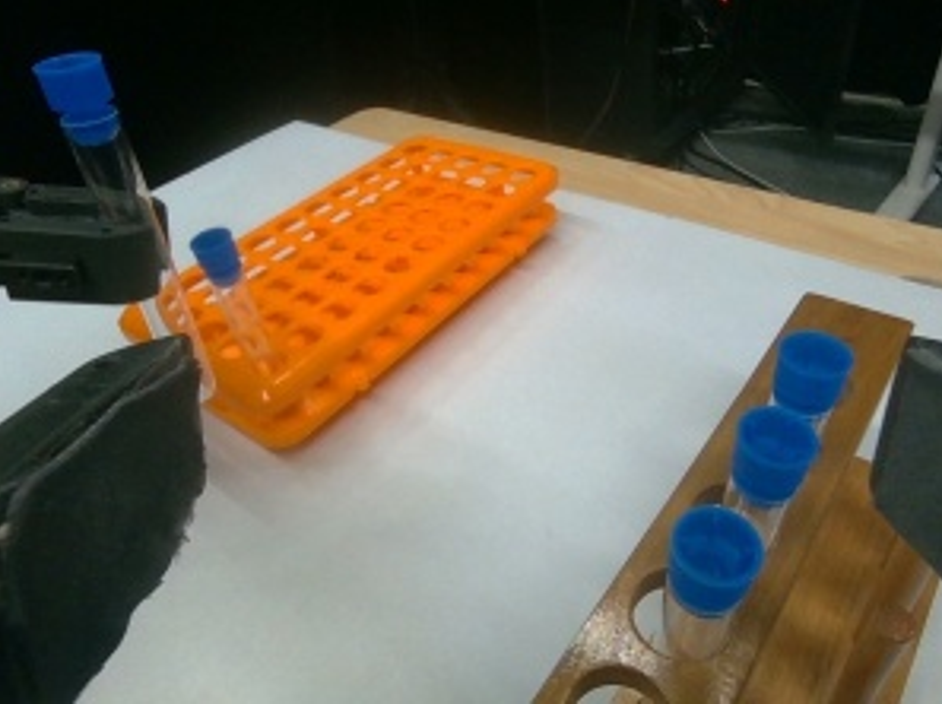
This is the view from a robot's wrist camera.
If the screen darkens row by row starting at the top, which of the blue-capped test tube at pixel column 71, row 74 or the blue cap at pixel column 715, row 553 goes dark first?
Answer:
The blue-capped test tube
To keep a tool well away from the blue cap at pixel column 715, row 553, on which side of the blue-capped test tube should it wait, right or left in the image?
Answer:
Left
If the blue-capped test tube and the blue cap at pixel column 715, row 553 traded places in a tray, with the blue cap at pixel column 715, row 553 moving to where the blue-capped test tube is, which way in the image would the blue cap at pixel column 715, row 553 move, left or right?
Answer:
Left
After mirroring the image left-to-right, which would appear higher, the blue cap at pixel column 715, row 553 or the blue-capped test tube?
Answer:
The blue-capped test tube
